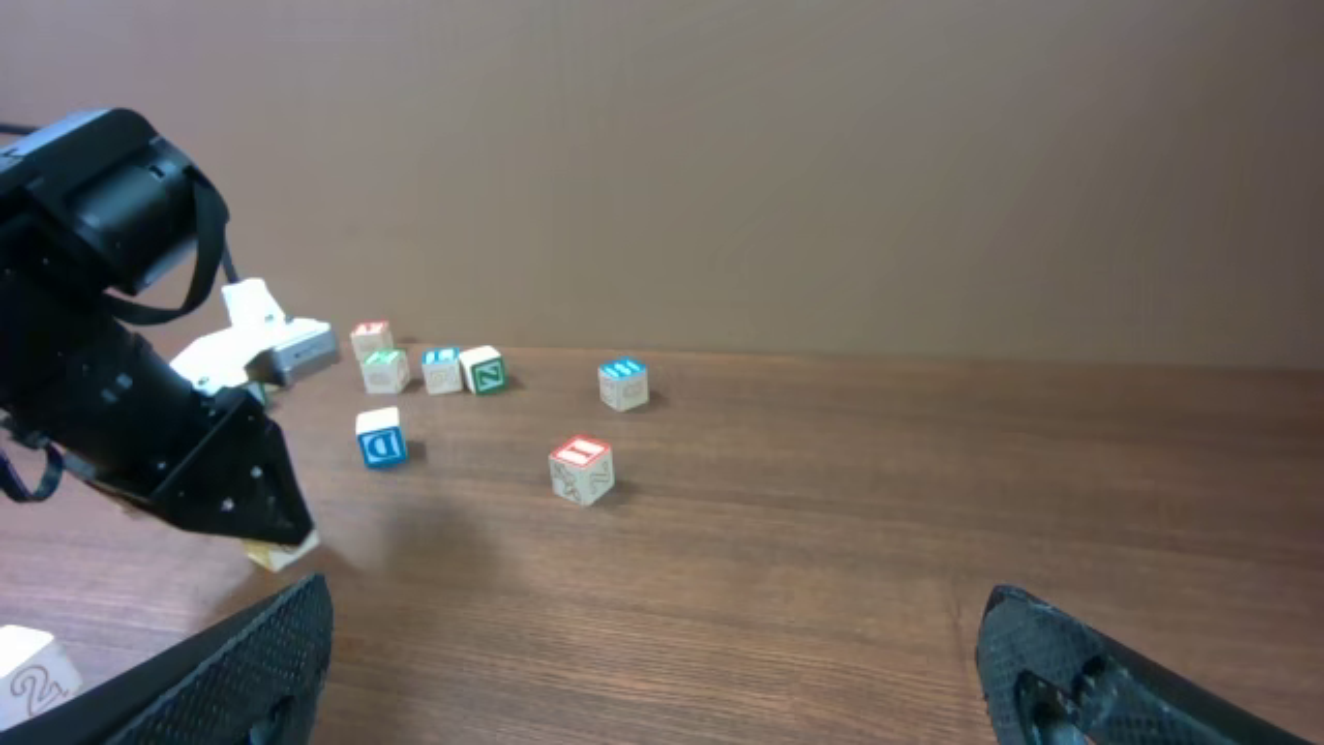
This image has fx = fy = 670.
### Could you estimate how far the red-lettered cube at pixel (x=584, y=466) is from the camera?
around 0.414 m

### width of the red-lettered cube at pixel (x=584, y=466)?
around 0.041 m

